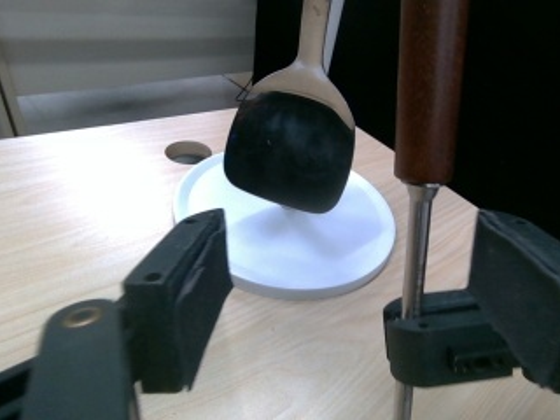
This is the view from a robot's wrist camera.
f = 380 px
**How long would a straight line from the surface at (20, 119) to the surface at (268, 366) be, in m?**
1.430

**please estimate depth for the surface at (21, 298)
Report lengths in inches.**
10.2

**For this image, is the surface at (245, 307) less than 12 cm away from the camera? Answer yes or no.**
no

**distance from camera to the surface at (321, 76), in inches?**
9.7

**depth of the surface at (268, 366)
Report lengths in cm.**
24.3

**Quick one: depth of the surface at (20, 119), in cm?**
132.0

